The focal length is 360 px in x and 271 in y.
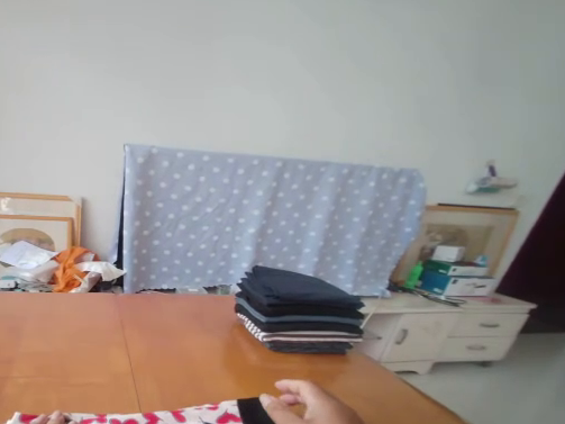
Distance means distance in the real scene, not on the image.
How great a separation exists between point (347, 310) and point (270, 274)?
15.5 centimetres

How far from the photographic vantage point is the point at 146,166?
49.65 inches

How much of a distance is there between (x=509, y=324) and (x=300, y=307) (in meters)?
2.069

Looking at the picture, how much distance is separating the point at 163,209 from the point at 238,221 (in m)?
0.324

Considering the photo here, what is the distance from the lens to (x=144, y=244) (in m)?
1.328

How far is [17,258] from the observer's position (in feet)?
3.962

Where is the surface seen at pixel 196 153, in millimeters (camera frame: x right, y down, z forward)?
(-312, -293, 1386)

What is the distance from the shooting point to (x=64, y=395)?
1.203 feet

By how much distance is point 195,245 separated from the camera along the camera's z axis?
4.740 feet

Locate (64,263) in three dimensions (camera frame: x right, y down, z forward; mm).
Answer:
(-802, 232, 1189)

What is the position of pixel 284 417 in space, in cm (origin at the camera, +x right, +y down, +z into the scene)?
(1.1, 28.6, 36.4)

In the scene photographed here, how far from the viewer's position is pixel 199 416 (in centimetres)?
36.8

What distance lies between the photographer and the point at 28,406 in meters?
0.326

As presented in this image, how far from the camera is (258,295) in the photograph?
2.167ft

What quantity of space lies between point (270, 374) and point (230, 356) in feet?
0.255

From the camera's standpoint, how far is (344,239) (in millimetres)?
1827
